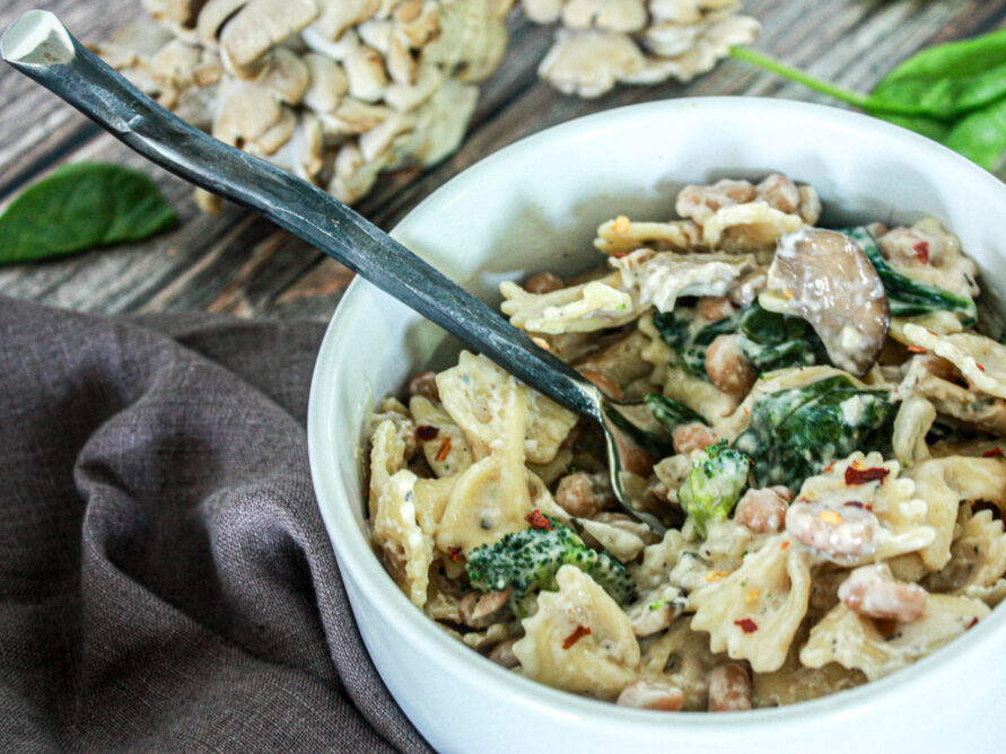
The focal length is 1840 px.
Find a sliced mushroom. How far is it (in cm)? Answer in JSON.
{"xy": [831, 295], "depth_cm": 35.5}
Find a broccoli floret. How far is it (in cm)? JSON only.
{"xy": [542, 563], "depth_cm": 32.8}
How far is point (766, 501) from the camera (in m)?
0.328
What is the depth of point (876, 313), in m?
0.358
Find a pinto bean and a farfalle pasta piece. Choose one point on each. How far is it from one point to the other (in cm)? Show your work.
Pinto bean: at (882, 595), depth: about 30.5 cm
Farfalle pasta piece: at (894, 645), depth: about 30.6 cm
Offset in the image plane: about 0.9 cm
Depth offset = 30.6 - 30.5 = 0.1 cm
Total distance = sqrt(offset in the image plane^2 + depth offset^2) = sqrt(0.9^2 + 0.1^2) = 0.9 cm
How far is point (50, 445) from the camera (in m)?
0.407
